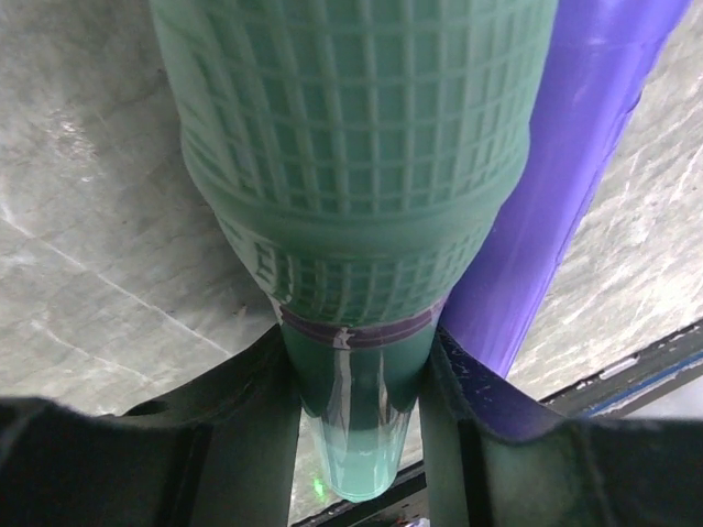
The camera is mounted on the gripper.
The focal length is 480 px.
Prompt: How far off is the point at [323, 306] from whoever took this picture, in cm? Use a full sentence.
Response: The depth of the point at [323, 306] is 8.0 cm.

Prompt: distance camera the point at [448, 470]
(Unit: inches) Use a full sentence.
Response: The camera sees the point at [448, 470] at a depth of 2.9 in.

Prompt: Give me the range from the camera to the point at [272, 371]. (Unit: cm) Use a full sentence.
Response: The camera sees the point at [272, 371] at a depth of 9.7 cm.

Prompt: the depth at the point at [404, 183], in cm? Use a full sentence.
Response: The point at [404, 183] sits 6.0 cm from the camera.

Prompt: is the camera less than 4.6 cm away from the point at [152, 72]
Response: no

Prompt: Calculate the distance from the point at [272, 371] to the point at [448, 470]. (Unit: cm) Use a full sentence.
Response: Between the point at [272, 371] and the point at [448, 470], the distance is 4.0 cm.

